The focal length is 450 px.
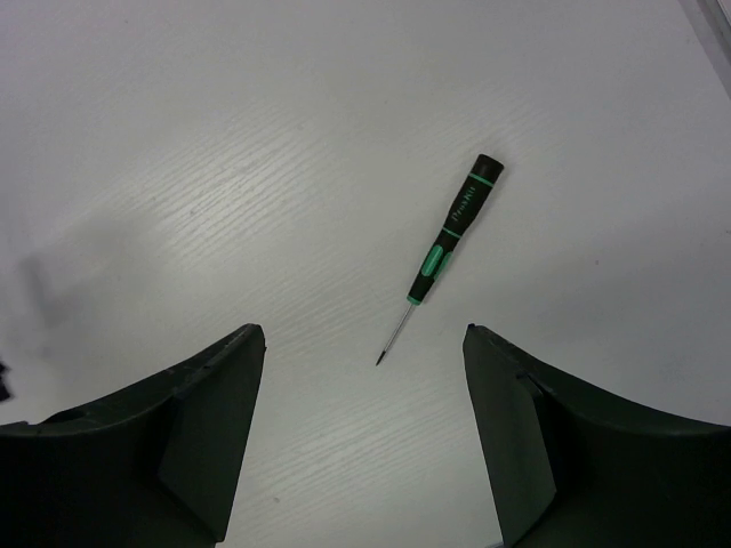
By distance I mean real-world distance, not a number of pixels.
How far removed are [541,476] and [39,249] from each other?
362 mm

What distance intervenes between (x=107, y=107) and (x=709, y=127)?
36.8cm

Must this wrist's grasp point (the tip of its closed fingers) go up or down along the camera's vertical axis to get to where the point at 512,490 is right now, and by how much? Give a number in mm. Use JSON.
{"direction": "down", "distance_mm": 29}

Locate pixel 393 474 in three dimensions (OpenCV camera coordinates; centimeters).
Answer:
(2.2, 13.7, 30.4)

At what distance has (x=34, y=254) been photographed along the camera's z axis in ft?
1.060

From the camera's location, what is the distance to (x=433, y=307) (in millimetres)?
284

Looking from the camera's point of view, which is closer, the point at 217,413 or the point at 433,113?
the point at 217,413

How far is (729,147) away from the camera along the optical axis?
0.246 meters

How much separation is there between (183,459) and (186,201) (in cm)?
24.2

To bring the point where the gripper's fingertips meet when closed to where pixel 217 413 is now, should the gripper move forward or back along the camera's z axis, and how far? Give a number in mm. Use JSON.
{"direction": "back", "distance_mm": 43}

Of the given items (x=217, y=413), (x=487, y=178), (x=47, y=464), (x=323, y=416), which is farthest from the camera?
(x=323, y=416)

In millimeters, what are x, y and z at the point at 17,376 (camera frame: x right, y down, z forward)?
(-263, 80, 340)

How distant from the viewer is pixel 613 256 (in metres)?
0.263

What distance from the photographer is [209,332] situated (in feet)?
1.018

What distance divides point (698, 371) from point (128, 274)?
37.1cm

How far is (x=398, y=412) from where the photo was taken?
0.974ft

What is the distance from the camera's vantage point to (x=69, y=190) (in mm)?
312

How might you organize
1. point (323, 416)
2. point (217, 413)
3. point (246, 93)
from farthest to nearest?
point (323, 416) > point (246, 93) > point (217, 413)

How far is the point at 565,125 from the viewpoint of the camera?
25.7 centimetres

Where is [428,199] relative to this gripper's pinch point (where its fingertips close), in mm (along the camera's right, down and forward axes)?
(41, -65, 126)

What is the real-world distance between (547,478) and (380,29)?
10.26 inches

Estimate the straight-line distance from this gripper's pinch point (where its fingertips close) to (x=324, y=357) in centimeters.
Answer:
15.7

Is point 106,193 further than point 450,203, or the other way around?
point 106,193

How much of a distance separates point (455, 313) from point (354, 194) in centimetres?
9.7

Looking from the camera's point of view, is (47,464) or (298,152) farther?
(298,152)

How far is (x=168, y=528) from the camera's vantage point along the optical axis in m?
0.081

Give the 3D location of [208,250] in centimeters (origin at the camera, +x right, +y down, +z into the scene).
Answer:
(-10.3, -1.4, 30.2)
